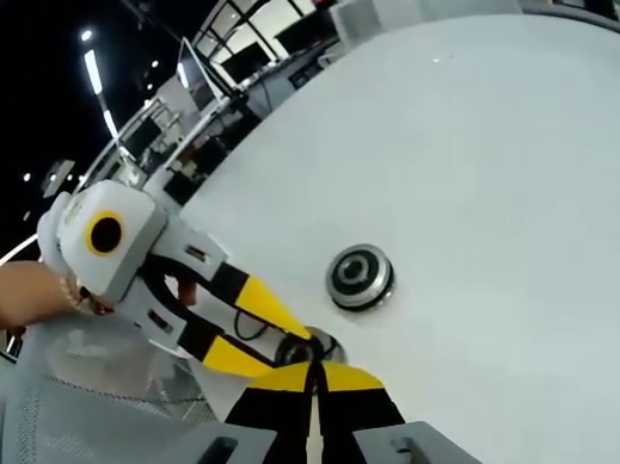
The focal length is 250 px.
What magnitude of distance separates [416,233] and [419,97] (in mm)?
227

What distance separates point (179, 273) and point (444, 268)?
0.18 m

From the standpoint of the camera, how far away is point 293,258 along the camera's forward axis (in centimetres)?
21.9

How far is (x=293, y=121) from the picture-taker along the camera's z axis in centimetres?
48.2

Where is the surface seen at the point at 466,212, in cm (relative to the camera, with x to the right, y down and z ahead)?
(10.6, -1.4, 14.8)

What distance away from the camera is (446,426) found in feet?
0.26

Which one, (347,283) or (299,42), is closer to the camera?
(347,283)

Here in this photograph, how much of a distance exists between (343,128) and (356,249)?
0.23 metres

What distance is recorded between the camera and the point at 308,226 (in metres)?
0.23

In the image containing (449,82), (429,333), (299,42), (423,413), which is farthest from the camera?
(299,42)

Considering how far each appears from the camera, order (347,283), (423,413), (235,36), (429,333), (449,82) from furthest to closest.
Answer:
(235,36) → (449,82) → (347,283) → (429,333) → (423,413)

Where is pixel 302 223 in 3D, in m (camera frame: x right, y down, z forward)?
(-0.007, -0.008, 0.242)

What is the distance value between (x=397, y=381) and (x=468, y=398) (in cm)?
4.1

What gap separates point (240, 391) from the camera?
15.7cm

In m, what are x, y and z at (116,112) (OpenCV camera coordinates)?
(-4.018, -2.511, 3.653)

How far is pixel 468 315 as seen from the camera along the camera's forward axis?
0.11 m

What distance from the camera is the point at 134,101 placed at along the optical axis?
3860 millimetres

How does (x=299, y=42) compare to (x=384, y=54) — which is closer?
(x=384, y=54)

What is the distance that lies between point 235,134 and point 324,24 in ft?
5.61

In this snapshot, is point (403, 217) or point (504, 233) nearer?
point (504, 233)

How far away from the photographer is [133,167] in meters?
4.29

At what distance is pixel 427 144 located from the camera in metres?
0.21

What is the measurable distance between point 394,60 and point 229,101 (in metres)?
0.45
